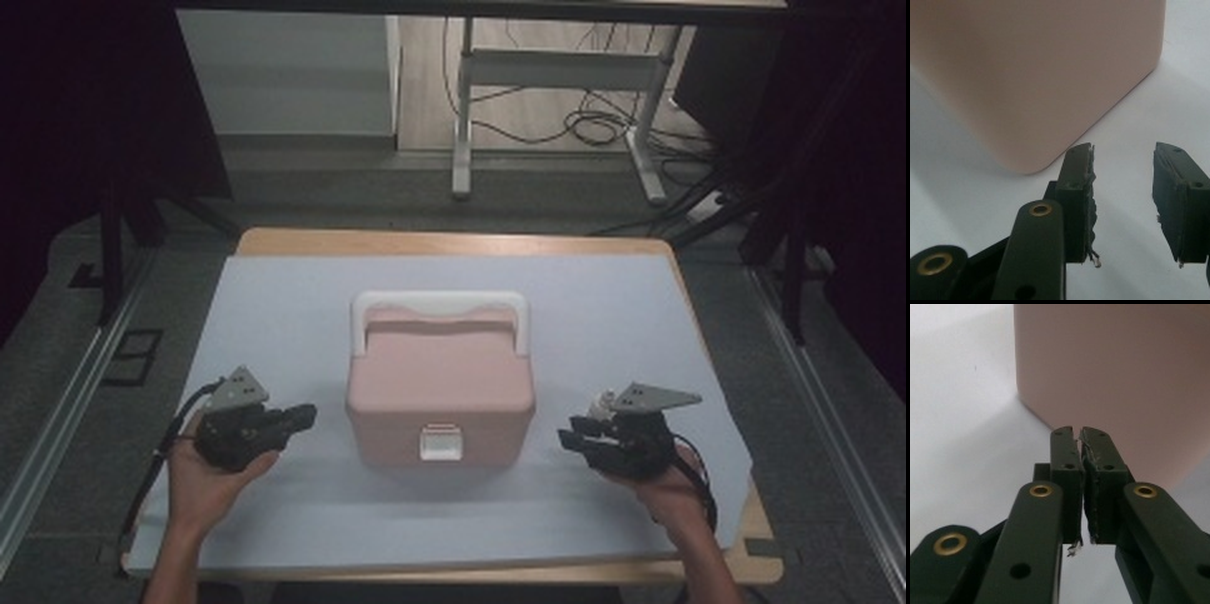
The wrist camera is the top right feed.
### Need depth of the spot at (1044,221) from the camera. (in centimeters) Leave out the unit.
7

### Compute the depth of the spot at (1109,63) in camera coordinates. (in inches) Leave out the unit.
6

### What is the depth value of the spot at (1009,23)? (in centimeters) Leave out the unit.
11

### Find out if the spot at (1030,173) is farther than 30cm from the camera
no

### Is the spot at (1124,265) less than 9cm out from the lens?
no

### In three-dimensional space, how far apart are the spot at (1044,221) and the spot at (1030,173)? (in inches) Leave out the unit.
4

